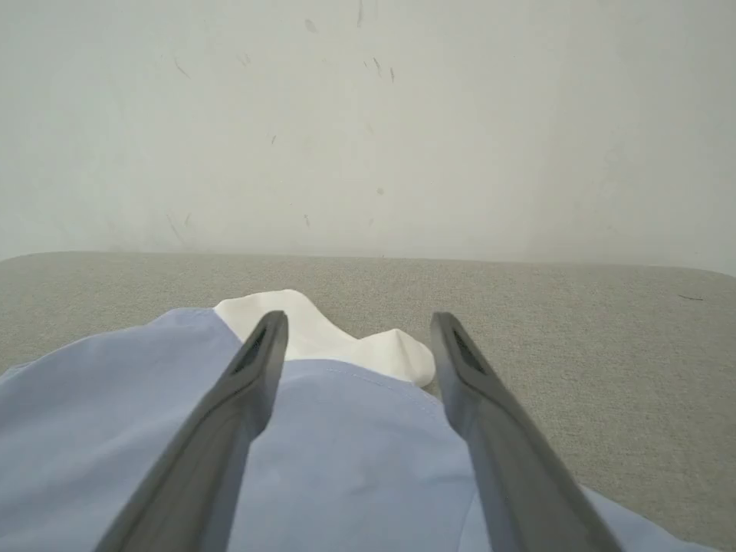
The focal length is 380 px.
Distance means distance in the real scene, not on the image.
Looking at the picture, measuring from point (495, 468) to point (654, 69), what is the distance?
1.716ft

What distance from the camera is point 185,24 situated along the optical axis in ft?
1.586

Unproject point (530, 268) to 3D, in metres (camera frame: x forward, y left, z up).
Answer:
(0.425, -0.180, 0.008)

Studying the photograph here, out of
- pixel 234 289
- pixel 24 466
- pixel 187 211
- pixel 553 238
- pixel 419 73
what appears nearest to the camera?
pixel 24 466

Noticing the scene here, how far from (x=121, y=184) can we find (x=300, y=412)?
0.619m

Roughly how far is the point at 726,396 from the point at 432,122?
40.2cm

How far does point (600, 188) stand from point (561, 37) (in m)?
0.191

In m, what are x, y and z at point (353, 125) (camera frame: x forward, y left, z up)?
(0.512, 0.020, 0.204)

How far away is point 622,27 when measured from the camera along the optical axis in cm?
39.5

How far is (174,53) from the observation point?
1.666ft

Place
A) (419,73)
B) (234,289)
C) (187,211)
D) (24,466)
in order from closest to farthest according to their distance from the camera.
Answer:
(24,466) < (234,289) < (419,73) < (187,211)

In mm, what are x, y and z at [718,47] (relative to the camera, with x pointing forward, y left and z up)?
(385, -372, 242)

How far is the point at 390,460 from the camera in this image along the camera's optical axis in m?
0.216

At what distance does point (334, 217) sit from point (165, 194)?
0.304m

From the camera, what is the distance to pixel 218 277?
1.448ft

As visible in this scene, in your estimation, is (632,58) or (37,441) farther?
(632,58)

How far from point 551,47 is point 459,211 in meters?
0.220

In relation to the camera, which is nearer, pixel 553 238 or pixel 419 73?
pixel 419 73

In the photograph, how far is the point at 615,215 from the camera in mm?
505

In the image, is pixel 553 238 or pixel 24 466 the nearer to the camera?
pixel 24 466

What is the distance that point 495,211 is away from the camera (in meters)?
0.538

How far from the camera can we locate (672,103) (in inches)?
16.64

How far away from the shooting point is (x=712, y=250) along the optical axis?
50.2 cm
